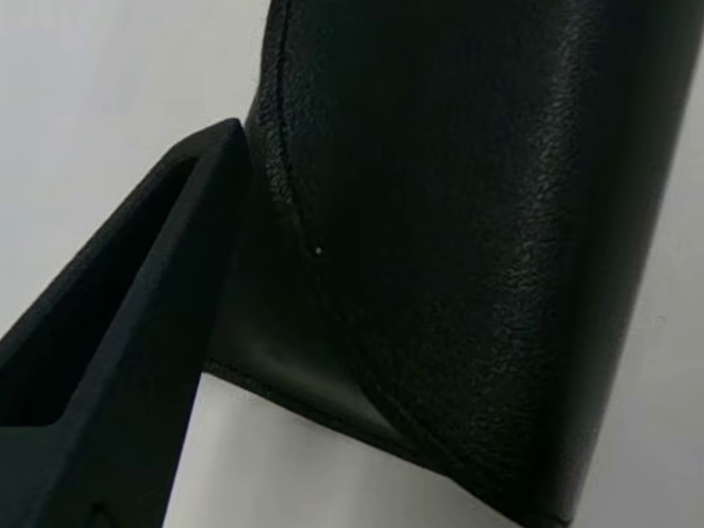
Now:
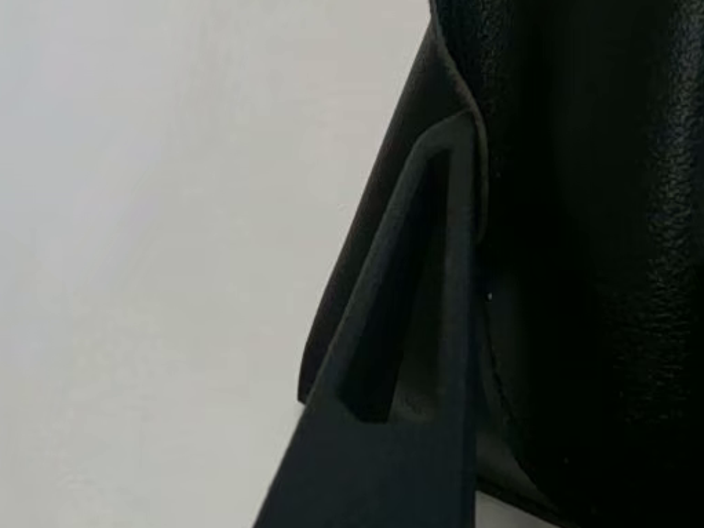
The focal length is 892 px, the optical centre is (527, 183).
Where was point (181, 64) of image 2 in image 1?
[121, 75]
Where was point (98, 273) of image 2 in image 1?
[57, 272]
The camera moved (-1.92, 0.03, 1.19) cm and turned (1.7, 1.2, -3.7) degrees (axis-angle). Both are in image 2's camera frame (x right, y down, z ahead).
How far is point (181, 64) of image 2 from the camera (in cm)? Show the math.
Match in image 1: (121, 75)
Lens distortion: small
Corrected for the turn = (121, 75) rotated by (-1.7, -1.2, 3.7) degrees = (107, 74)
Shift in x = 107 - 181 = -74 px
Pixels from centre = 107 - 527 = -420 px
Depth = (focal length * move right - pixels from centre * move ahead) / shift = (892 * (-1.92) - (-420) * 1.19) / (-74) = (-1712.64 - (-499.8)) / (-74) = -1212.84 / (-74) = 16.4 cm
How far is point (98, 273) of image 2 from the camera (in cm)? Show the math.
Match in image 1: (57, 272)
Lens distortion: small
Corrected for the turn = (57, 272) rotated by (-1.7, -1.2, 3.7) degrees = (26, 268)
Shift in x = 26 - 98 = -72 px
Pixels from centre = 26 - 527 = -501 px
Depth = (focal length * move right - pixels from centre * move ahead) / shift = (892 * (-1.92) - (-501) * 1.19) / (-72) = (-1712.64 - (-596.19)) / (-72) = -1116.45 / (-72) = 15.5 cm
